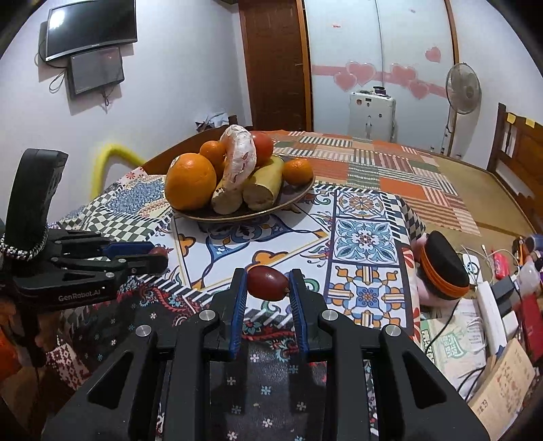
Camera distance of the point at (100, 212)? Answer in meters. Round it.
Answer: 0.29
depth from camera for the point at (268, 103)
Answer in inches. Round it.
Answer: 98
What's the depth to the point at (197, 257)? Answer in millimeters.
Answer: 199
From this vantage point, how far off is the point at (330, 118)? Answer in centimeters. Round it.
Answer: 183
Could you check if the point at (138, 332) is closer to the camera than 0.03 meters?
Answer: No
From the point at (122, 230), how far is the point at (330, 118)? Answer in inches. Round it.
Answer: 82
